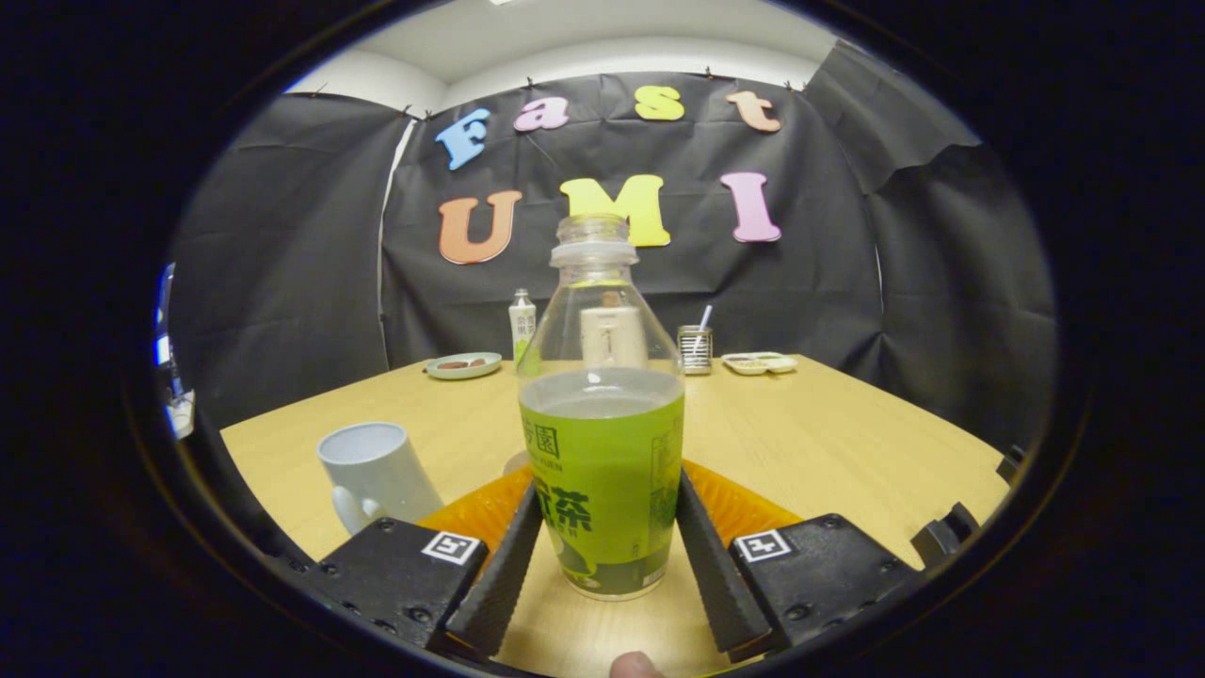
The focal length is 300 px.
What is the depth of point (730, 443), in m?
0.313
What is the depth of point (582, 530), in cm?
9.9
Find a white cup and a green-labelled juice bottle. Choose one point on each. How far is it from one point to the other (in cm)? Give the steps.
White cup: at (382, 492), depth ≈ 11.9 cm
Green-labelled juice bottle: at (600, 365), depth ≈ 10.0 cm
Gap across the image ≈ 16.3 cm
Depth gap = 11.9 − 10.0 = 1.9 cm
Distance = √(gap across the image² + depth gap²) = √(16.3² + 1.9²) = 16.4 cm
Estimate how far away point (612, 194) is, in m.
0.824
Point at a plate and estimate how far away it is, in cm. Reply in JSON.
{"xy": [454, 373], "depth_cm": 61.4}
